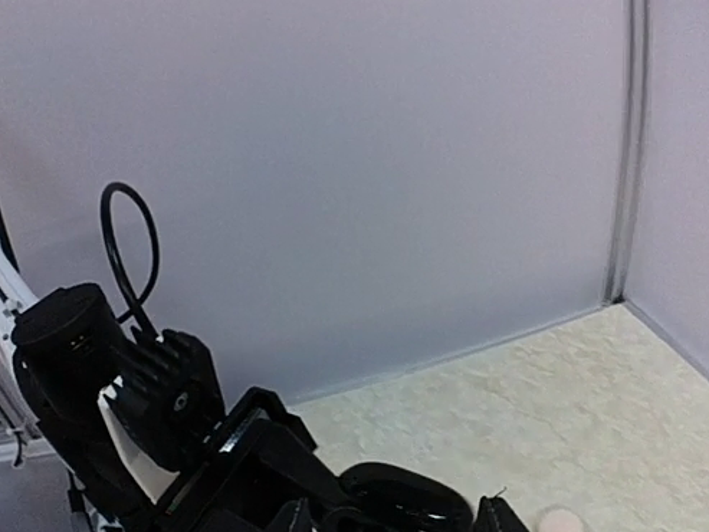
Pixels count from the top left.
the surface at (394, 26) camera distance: 20.3 in
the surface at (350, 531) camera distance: 6.1 in
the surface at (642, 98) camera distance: 23.7 in
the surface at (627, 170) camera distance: 26.1 in
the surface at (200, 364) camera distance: 6.0 in
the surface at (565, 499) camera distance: 18.1 in
